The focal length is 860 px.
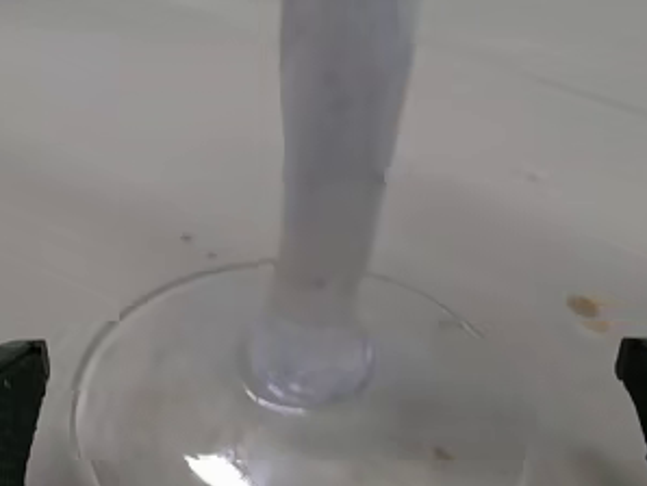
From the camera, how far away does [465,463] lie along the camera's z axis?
4.66 inches

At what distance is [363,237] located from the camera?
10.3 centimetres

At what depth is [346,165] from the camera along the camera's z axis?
8.9 cm

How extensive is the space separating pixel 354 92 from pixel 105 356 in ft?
0.22

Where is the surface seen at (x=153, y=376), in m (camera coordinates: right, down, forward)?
(-0.025, 0.019, 0.124)

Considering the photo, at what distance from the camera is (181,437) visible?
0.12 m

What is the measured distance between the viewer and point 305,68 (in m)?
0.08

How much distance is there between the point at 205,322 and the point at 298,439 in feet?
0.09

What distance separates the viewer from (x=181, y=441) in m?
0.12

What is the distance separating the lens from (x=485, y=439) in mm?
122

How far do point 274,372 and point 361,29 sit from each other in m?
0.06

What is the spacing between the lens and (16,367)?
3.44 inches

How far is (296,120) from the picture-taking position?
86 millimetres

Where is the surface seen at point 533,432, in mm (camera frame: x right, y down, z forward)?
(30, 27, 126)

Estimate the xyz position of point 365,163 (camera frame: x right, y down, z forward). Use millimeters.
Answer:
(4, -8, 91)

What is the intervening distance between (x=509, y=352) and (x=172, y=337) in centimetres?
5.4
